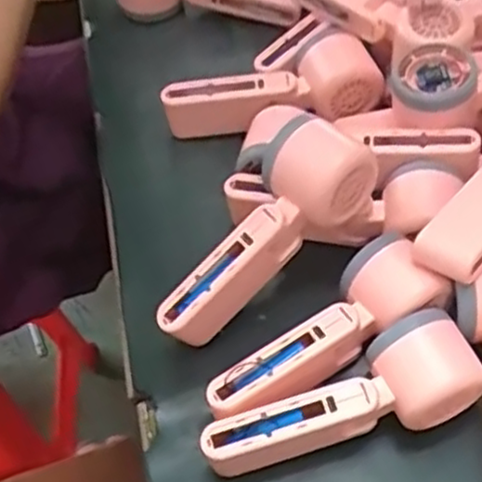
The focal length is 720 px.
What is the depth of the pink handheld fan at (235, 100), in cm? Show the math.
Edge pixels: (168, 123), (375, 63)
Physical size ≈ 16.5 cm
Size in pixels = √((375 − 168)² + (123 − 63)²) = 216 px
Distance = focal length × physical size / size in pixels = 720 × 16.5 / 216 = 55.0 cm
